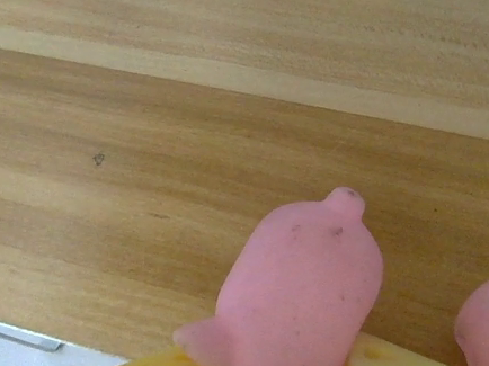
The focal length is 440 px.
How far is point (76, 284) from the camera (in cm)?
10.8
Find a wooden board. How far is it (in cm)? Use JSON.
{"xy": [95, 196], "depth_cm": 11.8}
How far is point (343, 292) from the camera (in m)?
0.078
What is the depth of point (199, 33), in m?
0.142
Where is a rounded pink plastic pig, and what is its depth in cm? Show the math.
Position in the image: (300, 288)
Opposite edges: (191, 358), (375, 298)
Span in pixels = √((375 − 191)² + (358 − 298)²) = 194 px
True span ≈ 3.5 cm
Distance = focal length × true span ÷ span in pixels = 440 × 3.5 ÷ 194 = 7.9 cm
